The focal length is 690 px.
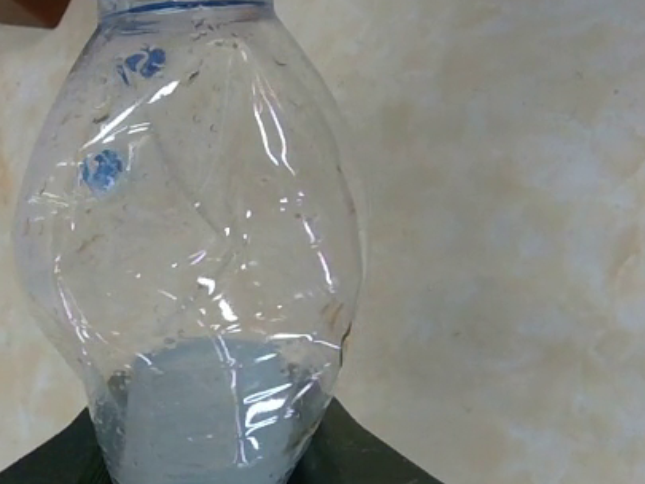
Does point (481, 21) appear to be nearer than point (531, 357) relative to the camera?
No

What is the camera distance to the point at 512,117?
1.012 ft

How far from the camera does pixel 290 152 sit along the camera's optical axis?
0.09 metres

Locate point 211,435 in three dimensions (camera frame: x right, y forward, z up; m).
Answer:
(-0.014, 0.086, -0.025)

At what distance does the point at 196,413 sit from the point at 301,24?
314mm

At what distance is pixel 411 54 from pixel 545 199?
0.312 feet

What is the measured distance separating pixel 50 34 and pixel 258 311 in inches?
17.62

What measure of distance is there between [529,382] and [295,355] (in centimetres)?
20.9

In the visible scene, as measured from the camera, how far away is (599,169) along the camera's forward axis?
28.8 cm

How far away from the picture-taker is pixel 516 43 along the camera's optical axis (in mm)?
316

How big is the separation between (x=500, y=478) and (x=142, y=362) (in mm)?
223

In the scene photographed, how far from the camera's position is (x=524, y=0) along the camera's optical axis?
0.32 metres

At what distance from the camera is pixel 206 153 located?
9.0 cm

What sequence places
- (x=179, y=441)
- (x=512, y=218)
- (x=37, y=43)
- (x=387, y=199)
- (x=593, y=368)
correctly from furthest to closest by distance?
1. (x=37, y=43)
2. (x=387, y=199)
3. (x=512, y=218)
4. (x=593, y=368)
5. (x=179, y=441)

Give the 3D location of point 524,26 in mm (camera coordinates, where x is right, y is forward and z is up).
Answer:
(84, 316, 91)

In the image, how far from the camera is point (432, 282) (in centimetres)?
30.5

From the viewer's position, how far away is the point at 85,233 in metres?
0.09

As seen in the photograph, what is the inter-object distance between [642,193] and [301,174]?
221 mm

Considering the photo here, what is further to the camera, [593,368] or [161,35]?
[593,368]

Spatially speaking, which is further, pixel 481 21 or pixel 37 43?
pixel 37 43

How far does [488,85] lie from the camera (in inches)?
12.47

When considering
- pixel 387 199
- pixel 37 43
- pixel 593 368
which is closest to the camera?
pixel 593 368

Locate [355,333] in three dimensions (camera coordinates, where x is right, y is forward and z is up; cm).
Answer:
(1.4, 31.4, -4.2)
